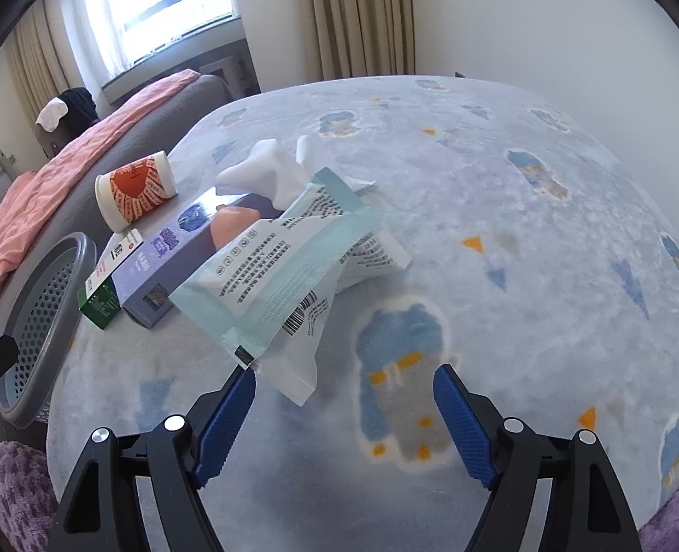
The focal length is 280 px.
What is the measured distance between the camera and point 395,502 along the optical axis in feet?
0.30

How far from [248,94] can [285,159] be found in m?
2.23

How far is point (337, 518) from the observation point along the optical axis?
90 mm

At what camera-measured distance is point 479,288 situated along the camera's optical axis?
0.15 metres

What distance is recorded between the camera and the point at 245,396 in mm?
99

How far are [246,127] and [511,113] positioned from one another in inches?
15.34

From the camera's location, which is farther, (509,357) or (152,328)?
(152,328)

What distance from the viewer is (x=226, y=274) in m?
0.11

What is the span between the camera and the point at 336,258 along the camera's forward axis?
0.12 m

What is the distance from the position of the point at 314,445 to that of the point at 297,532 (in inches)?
1.81

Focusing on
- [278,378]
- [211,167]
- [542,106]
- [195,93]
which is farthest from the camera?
[195,93]

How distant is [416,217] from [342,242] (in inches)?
3.66

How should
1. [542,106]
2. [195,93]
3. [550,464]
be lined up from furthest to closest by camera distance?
[195,93], [542,106], [550,464]

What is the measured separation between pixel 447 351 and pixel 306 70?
6.465ft

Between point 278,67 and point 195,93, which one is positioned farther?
point 278,67

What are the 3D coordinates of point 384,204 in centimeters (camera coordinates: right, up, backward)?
(3.3, 5.3, -20.4)

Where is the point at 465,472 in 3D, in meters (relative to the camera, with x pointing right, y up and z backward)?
(0.056, -0.087, -0.095)

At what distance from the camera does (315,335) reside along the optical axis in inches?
4.79

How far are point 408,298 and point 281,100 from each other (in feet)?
1.42

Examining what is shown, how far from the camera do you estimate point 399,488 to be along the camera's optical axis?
0.10 meters

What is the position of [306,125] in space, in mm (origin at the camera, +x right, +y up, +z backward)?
(-42, 190, -319)

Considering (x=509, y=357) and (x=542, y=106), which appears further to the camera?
(x=542, y=106)

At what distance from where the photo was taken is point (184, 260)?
0.533 ft
